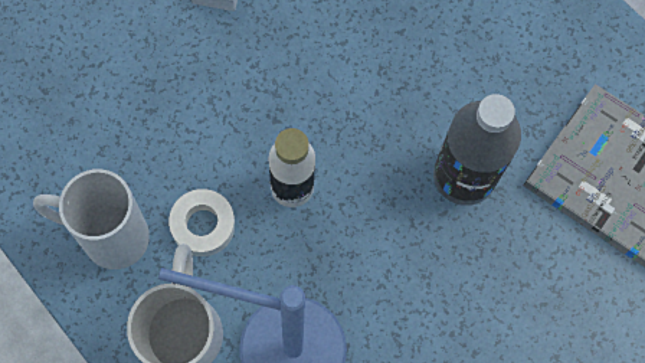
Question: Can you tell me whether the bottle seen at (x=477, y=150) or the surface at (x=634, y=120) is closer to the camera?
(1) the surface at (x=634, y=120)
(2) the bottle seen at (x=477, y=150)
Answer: (2) the bottle seen at (x=477, y=150)

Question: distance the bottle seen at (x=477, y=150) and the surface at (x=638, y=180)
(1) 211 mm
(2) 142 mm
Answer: (1) 211 mm

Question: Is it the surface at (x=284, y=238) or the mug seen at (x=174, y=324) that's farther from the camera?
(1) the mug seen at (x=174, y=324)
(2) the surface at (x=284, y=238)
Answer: (2) the surface at (x=284, y=238)

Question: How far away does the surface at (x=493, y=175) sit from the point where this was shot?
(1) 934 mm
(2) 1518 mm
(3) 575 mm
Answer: (1) 934 mm

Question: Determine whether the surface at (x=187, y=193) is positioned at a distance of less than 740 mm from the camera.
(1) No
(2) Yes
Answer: (1) No

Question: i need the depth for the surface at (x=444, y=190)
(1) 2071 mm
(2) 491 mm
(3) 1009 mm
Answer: (3) 1009 mm

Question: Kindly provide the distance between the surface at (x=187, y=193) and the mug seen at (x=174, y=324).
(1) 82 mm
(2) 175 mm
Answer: (2) 175 mm

